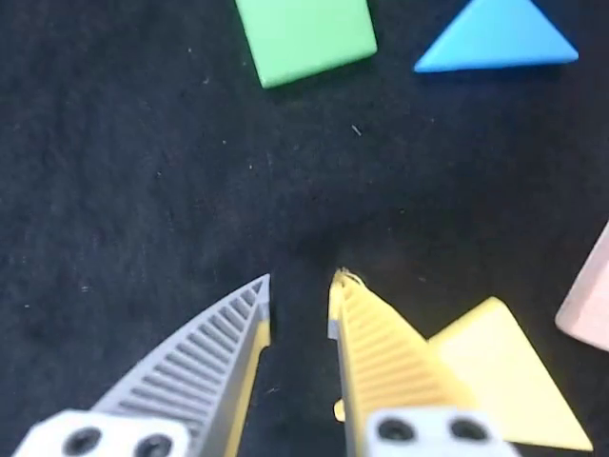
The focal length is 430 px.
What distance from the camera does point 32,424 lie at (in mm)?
166

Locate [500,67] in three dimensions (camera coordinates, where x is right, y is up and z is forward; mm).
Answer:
(65, 53, 143)

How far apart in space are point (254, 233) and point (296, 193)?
0.021 m

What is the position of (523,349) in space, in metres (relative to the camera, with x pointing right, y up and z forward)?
(0.077, -0.043, 0.152)

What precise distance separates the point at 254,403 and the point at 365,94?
119 millimetres

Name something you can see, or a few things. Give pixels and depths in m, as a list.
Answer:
- green square [305, 37]: 0.135 m
- yellow triangle [504, 372]: 0.153 m

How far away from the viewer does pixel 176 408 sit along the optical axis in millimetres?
82

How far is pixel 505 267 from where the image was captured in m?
0.152

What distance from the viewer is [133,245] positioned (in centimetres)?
15.7

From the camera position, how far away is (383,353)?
0.098m

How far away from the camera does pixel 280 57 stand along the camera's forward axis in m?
0.136

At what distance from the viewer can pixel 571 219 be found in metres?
0.149

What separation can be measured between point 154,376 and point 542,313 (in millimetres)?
133

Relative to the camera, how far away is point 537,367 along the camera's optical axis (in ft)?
0.499
